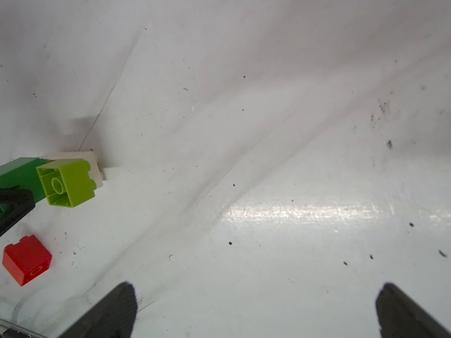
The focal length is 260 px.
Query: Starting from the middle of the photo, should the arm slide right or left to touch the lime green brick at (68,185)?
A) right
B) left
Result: B
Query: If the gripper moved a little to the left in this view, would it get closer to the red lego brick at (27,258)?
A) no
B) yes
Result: B
